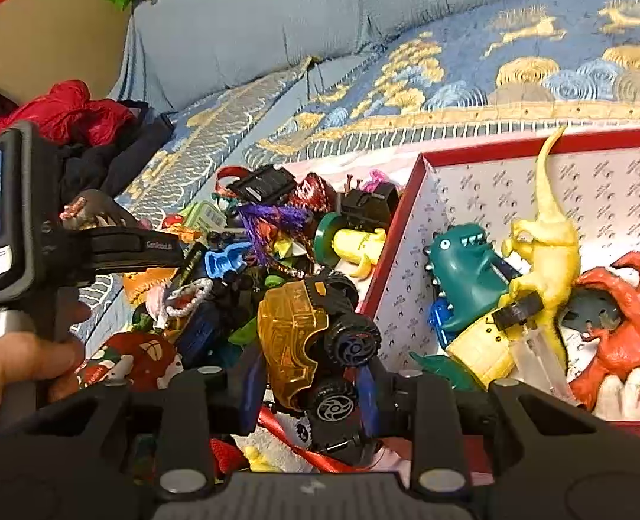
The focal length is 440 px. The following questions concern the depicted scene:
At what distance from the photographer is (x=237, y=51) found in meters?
1.162

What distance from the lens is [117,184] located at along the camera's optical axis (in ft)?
3.188

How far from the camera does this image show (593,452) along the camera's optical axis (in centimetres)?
5.7

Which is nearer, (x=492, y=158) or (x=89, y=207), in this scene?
(x=492, y=158)

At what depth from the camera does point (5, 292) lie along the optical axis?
16.9 centimetres

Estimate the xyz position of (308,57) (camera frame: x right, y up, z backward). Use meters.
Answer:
(-0.028, 0.512, -1.033)

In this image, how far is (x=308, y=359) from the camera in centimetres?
12.1

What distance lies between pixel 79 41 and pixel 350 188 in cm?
136.6

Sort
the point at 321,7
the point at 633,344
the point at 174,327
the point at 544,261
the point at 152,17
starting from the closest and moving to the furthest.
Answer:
the point at 633,344
the point at 544,261
the point at 174,327
the point at 321,7
the point at 152,17

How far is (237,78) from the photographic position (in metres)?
1.214

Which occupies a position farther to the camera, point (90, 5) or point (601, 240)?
point (90, 5)

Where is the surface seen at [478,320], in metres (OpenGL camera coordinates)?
(0.097, -0.037, -0.256)

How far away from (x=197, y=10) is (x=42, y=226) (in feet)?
4.064

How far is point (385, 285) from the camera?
0.246 metres

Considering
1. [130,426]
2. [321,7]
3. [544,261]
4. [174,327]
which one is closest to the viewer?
[130,426]

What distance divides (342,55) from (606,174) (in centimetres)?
92.9

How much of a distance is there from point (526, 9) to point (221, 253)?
0.645m

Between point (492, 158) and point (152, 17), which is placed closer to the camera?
point (492, 158)

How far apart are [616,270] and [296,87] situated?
85.1cm

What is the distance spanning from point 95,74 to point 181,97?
338 millimetres

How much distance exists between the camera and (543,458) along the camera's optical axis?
5.8 centimetres

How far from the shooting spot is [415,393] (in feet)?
0.300

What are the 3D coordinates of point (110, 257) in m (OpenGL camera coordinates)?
(-0.113, 0.001, -0.220)
